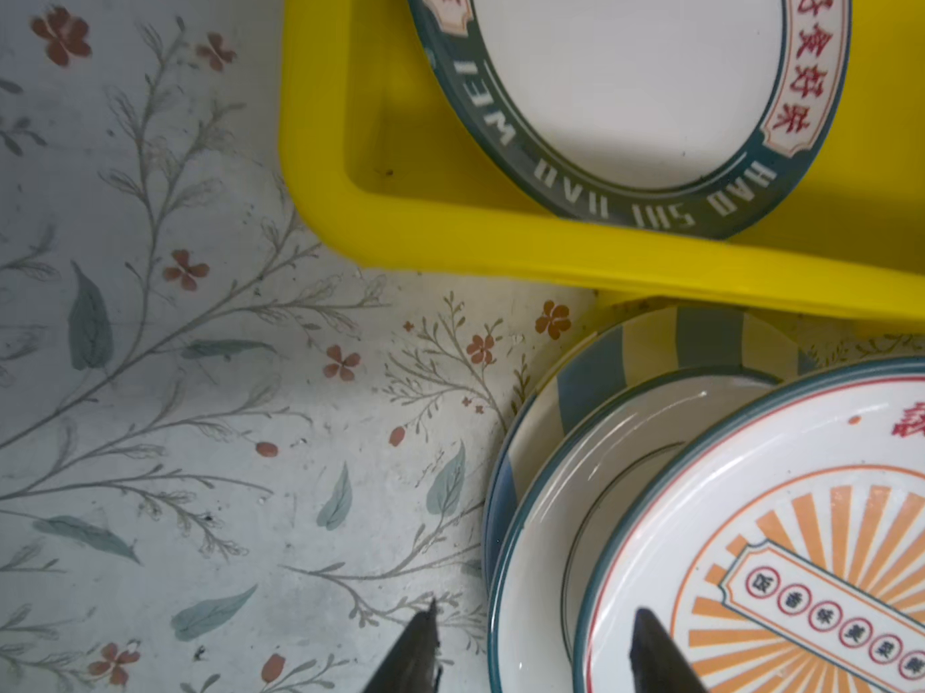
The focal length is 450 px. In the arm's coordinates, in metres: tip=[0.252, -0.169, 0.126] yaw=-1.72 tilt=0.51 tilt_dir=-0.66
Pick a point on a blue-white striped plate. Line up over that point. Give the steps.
Blue-white striped plate: at (670, 338)
Where the gripper would land: (459, 496)
Offset right in the picture ≈ 0.094 m
Offset up in the picture ≈ 0.066 m
Picture right, in the arm's axes = (cos(yaw), sin(yaw)) = (cos(-1.72), sin(-1.72)) = (-0.149, -0.989)
Picture up, in the arm's axes = (-sin(yaw), cos(yaw)) = (0.989, -0.149)
Move = offset right · picture right + offset up · picture up = 0.094 · (-0.149, -0.989) + 0.066 · (0.989, -0.149) = (0.051, -0.103) m
Target = tip + move = (0.252, -0.169) + (0.051, -0.103) = (0.303, -0.272) m
Distance to move = √(0.051² + (-0.103)²) = 0.115 m
Lined up to begin with (within 0.02 m)? 0.115 ≥ 0.02, so no
